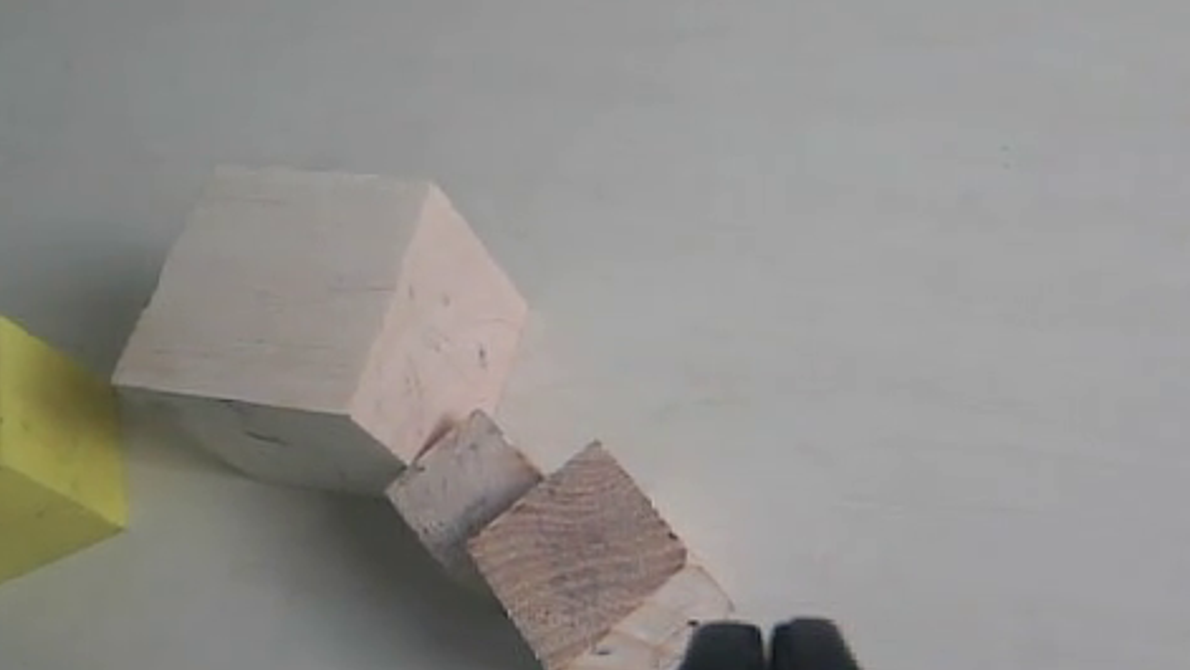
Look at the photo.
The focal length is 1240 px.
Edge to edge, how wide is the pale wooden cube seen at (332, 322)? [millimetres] 109 millimetres
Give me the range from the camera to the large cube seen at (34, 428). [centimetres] 41.0 centimetres
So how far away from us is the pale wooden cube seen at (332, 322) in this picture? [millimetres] 360 millimetres
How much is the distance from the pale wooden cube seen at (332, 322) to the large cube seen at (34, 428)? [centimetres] 12.7 centimetres
